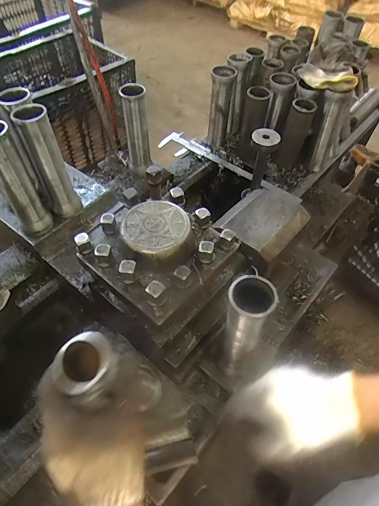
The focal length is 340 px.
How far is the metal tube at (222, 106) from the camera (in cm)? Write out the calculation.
Endpoints: (224, 65), (219, 148)
Real span ≈ 20.6 cm
Apparent span = sqrt((224 - 219)^2 + (148 - 65)^2) = 83 px
Depth = focal length * real span / apparent span = 340 * 20.6 / 83 = 84.4 cm
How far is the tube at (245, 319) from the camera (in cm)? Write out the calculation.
Endpoints: (262, 277), (223, 372)
Real span ≈ 13.1 cm
Apparent span = sqrt((262 - 223)^2 + (372 - 277)^2) = 103 px
Depth = focal length * real span / apparent span = 340 * 13.1 / 103 = 43.2 cm
